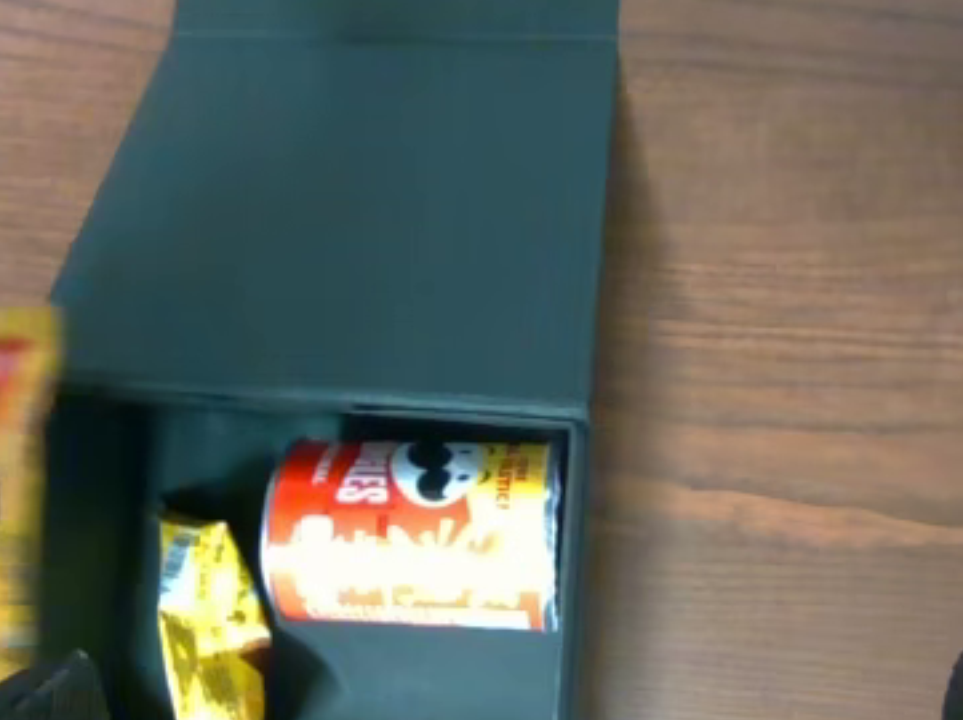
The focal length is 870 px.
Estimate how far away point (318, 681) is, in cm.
36.1
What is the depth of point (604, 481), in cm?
35.5
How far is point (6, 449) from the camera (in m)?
0.23
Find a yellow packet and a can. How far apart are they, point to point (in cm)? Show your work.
Yellow packet: at (214, 638), depth ≈ 34.3 cm
Can: at (409, 524), depth ≈ 29.2 cm
Gap across the image ≈ 9.9 cm
Depth gap = 34.3 − 29.2 = 5.1 cm
Total distance = √(gap across the image² + depth gap²) = √(9.9² + 5.1²) = 11.1 cm
